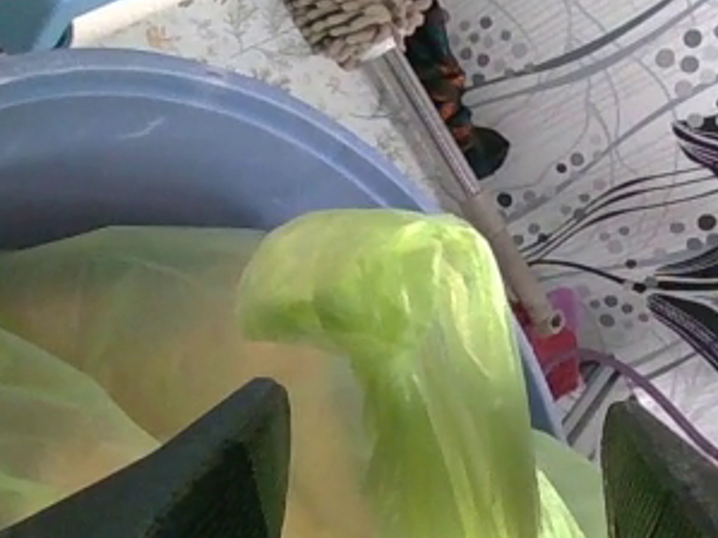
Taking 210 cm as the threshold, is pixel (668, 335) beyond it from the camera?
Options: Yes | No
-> No
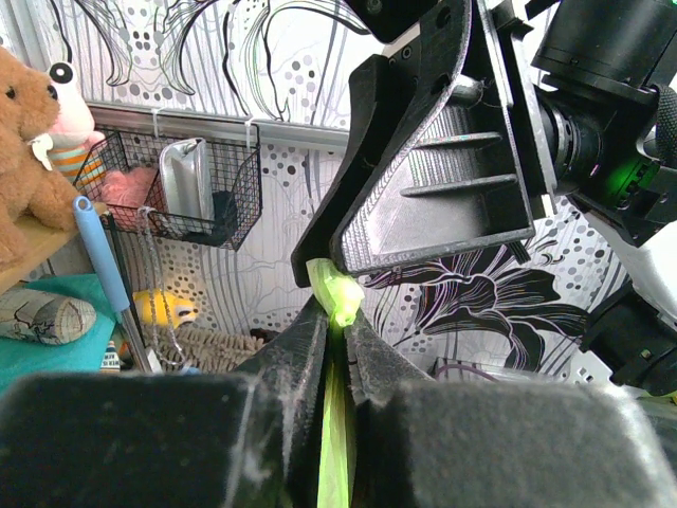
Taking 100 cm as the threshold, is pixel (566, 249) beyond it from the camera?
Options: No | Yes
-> No
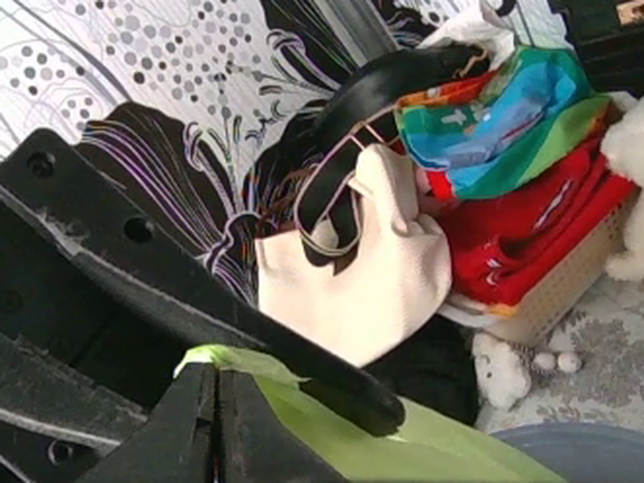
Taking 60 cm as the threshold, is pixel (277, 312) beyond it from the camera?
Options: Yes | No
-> Yes
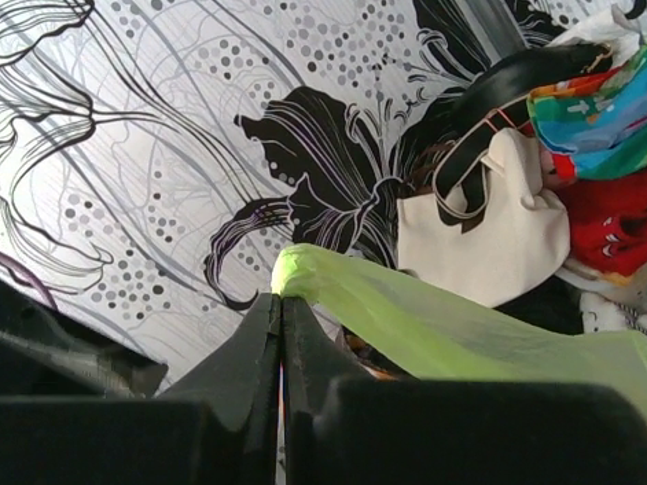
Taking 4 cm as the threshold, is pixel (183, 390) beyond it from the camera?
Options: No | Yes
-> Yes
